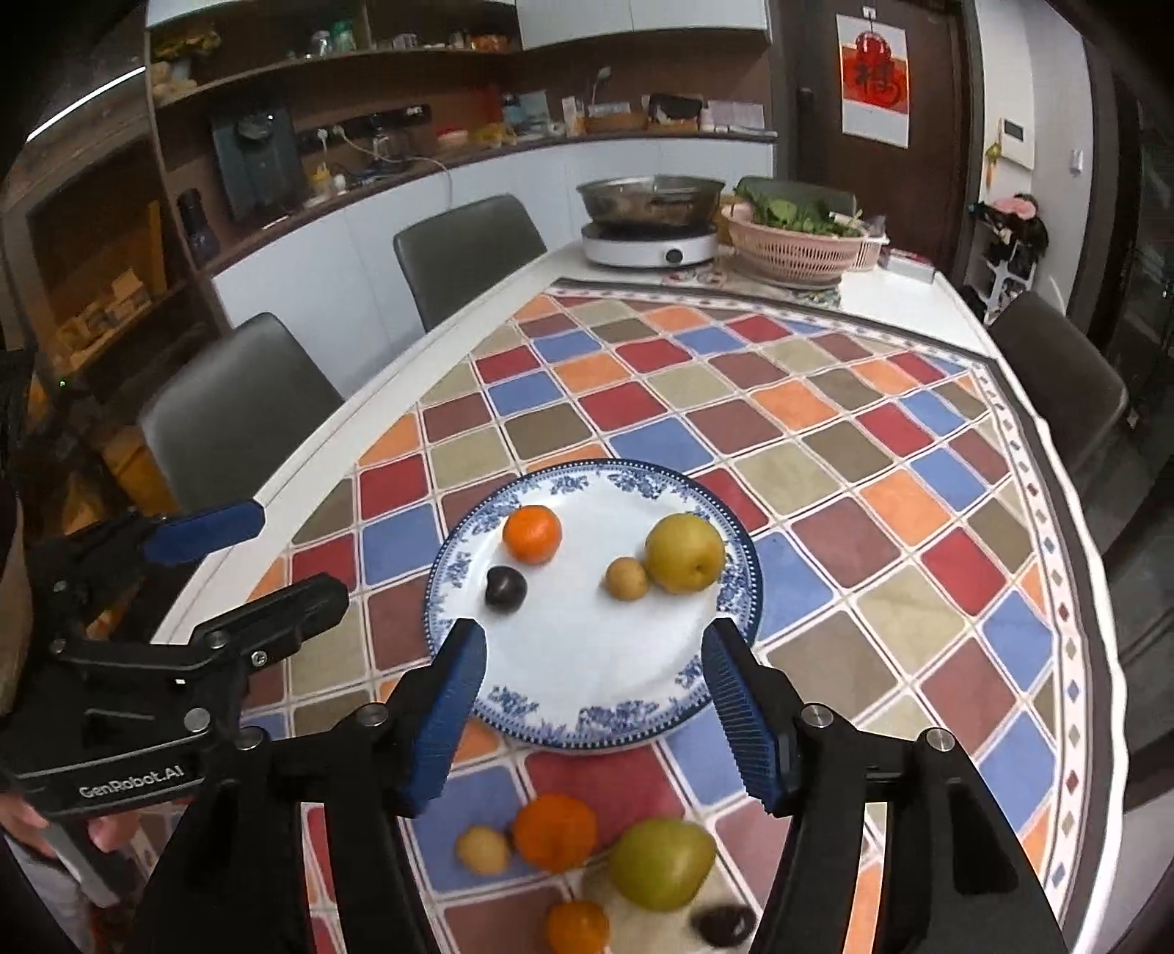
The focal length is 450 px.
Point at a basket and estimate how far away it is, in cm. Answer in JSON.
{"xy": [789, 256], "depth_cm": 54.8}
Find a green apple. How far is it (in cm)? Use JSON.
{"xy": [682, 548], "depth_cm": 25.7}
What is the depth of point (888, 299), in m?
0.60
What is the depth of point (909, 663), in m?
0.22
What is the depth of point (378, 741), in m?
0.07
